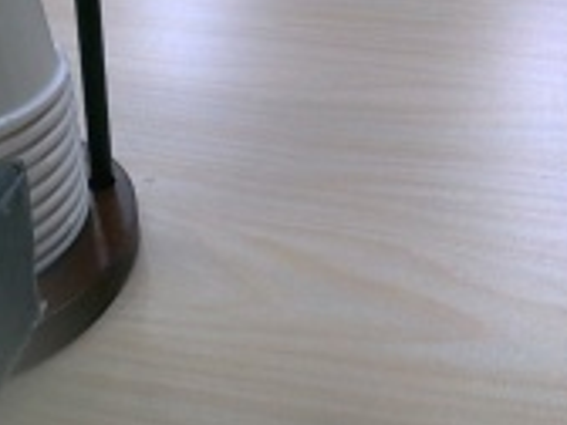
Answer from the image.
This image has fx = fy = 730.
How much distance separates the camera from point (234, 379)? Answer in a sentence.
Answer: I'd say 171 millimetres.
Depth estimate for point (339, 86), please. Tell me briefly.
Answer: Estimated at 293 millimetres.
How much further from the camera does point (126, 298) appear to be than point (443, 406)? Tell me briefly.
Answer: Just about 25 millimetres.
Estimate the camera's range to point (214, 62). Tell me briefly.
Answer: Close to 310 millimetres.
From the camera, how far is point (440, 382)? Tell me briefly.
Answer: Roughly 172 millimetres.
Could you estimate how far point (514, 166) is from the camera? Tell me briefly.
Answer: Roughly 246 millimetres from the viewpoint.
